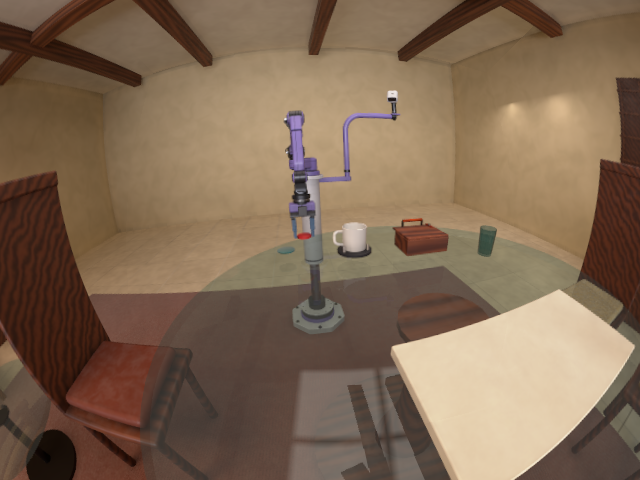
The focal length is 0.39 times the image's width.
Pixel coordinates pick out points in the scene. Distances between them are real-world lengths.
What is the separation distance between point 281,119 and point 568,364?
4.803 meters

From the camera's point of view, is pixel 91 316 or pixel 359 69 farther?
pixel 359 69

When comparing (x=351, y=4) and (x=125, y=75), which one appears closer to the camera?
(x=351, y=4)

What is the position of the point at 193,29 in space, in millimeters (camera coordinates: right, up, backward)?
(-1856, 3089, -2339)

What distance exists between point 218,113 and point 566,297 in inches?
200.44

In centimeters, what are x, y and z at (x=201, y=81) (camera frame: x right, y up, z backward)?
(-228.5, 305.6, -369.3)

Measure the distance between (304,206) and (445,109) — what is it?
5306 millimetres

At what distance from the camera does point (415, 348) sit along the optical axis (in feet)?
1.320

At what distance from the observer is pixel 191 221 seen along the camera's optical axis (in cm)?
459.6

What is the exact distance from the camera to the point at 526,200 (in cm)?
300.3

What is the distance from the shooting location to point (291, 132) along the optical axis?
874mm

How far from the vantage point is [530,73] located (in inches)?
86.28

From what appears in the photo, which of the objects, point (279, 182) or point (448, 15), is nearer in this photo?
point (448, 15)

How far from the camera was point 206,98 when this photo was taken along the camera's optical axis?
3.834 metres

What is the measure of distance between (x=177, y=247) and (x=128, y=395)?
316.7 centimetres

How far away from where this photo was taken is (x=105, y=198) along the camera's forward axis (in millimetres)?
3912

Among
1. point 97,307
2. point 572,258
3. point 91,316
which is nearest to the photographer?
point 91,316

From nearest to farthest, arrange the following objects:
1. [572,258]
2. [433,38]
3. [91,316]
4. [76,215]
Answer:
[91,316] < [572,258] < [433,38] < [76,215]

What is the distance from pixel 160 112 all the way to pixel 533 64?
21.944ft

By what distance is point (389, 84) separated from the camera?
415.3cm

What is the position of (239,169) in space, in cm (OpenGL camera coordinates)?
(-153.3, 134.2, -440.1)

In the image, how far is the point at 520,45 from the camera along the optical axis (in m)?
2.115

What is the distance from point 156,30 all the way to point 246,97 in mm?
2165
